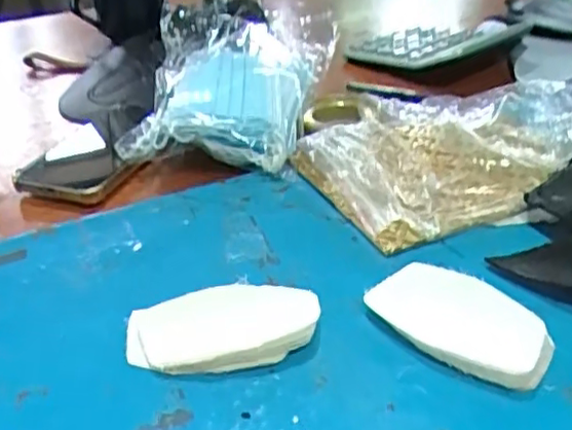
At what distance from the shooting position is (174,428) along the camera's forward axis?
32.1cm

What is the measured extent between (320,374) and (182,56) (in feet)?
1.663

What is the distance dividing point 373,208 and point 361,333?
123 mm

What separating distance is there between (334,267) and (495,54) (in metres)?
0.417

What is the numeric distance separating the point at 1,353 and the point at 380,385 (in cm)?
20.6

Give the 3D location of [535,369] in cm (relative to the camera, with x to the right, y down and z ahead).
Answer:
(12.3, 7.6, 33.1)

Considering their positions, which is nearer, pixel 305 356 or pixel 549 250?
pixel 305 356

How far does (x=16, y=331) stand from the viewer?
388 mm

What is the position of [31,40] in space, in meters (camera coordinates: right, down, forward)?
(-0.501, -0.342, 1.342)

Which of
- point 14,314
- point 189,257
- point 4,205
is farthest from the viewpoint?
point 4,205

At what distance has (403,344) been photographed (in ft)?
1.168

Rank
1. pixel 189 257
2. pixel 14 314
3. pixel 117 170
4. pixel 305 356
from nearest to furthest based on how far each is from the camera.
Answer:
pixel 305 356 < pixel 14 314 < pixel 189 257 < pixel 117 170

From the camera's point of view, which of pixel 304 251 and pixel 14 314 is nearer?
pixel 14 314

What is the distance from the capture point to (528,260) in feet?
1.336

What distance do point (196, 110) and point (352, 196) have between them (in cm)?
14.6

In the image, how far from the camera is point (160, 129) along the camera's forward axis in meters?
0.559

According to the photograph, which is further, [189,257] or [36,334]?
[189,257]

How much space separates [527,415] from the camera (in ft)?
1.025

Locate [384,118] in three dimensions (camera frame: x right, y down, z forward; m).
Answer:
(0.087, -0.084, 0.591)

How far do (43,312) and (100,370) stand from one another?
7.1cm

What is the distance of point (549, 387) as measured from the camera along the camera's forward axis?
326mm

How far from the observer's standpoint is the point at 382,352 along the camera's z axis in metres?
0.352

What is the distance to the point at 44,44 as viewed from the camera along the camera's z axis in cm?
129.3
